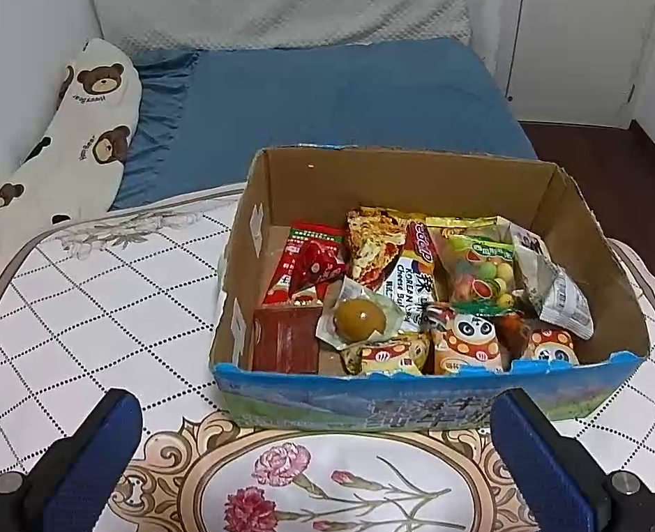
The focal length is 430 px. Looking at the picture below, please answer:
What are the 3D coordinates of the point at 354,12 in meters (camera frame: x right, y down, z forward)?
(0.109, -0.963, 1.426)

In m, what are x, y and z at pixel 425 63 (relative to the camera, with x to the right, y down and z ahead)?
(0.353, -0.720, 1.375)

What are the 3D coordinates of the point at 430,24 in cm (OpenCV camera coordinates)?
(40.7, -94.5, 145.1)

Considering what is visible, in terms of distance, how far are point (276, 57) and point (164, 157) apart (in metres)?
0.62

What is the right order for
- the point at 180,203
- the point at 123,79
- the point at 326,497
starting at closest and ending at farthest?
the point at 326,497, the point at 180,203, the point at 123,79

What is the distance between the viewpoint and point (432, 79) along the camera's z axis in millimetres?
1307

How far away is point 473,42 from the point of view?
1.58 meters

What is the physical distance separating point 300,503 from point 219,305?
16.9cm

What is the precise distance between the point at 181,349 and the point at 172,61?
1464mm

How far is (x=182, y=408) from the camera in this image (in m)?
0.33

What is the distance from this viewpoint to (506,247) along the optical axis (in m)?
0.40

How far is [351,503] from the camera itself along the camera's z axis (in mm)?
296

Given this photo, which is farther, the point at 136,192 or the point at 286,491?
the point at 136,192

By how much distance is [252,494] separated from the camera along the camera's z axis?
29.8cm

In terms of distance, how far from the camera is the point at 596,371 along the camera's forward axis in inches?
10.26

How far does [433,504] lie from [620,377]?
0.18m

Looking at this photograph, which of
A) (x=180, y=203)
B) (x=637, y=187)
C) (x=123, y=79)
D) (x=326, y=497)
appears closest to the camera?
(x=326, y=497)

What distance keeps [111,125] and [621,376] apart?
1.36 meters

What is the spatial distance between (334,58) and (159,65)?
2.237 feet

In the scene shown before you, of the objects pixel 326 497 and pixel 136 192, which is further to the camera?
pixel 136 192

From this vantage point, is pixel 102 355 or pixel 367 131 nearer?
pixel 102 355

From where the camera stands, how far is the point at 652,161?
5.592 ft

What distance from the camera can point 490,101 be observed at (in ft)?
4.00
